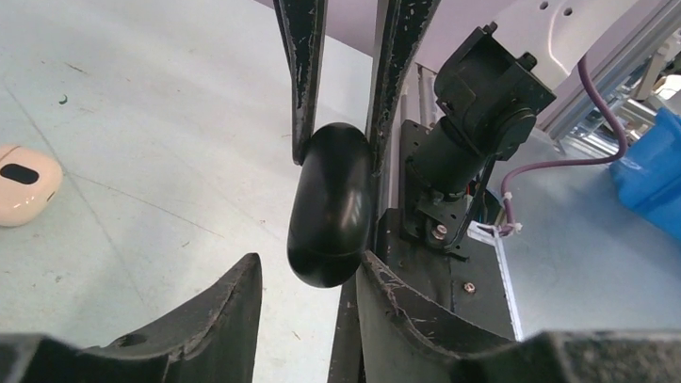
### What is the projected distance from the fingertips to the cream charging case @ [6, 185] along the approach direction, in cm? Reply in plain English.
The cream charging case @ [6, 185] lies ahead of the gripper tips, along the gripper axis, by 7.3 cm.

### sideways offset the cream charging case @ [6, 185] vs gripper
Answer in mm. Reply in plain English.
Lining my fingers up with the cream charging case @ [6, 185] takes a sideways move of 169 mm to the left.

